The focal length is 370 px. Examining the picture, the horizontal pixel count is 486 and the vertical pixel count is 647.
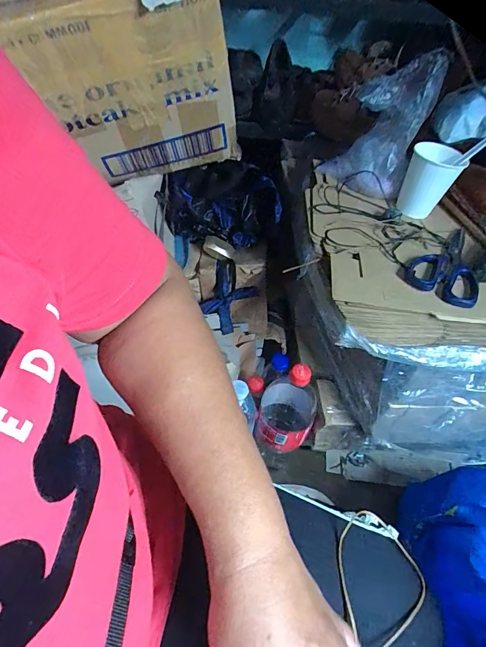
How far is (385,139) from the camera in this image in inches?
22.05

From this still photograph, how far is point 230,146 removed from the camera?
50.8 centimetres

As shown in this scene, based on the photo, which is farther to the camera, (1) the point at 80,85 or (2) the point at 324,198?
(2) the point at 324,198

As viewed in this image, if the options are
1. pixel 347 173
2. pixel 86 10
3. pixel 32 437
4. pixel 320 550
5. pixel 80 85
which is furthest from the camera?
pixel 347 173

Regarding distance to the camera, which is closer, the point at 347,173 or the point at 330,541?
the point at 330,541

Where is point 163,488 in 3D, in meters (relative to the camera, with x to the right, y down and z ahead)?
(-0.060, 0.124, 0.280)

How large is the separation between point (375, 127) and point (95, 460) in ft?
2.075

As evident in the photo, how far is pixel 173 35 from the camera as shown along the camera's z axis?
14.66 inches

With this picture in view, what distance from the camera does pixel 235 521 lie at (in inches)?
8.31

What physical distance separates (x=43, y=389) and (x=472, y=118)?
664 mm

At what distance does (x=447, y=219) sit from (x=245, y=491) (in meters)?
0.510

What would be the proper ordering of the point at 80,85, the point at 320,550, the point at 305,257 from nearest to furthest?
the point at 320,550
the point at 80,85
the point at 305,257

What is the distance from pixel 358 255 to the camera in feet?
1.590

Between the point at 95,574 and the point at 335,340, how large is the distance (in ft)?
1.136

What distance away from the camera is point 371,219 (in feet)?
1.748

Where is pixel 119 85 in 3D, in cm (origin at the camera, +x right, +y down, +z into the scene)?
(-13.2, -25.5, 39.8)

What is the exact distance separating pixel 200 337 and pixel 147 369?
0.043 m

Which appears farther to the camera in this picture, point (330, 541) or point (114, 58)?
point (114, 58)

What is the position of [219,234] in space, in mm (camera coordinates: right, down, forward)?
(-39, -148, 620)

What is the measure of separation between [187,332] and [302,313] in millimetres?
462

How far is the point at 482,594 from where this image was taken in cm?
32.9

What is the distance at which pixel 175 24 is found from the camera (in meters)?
0.365

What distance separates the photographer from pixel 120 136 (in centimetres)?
44.5
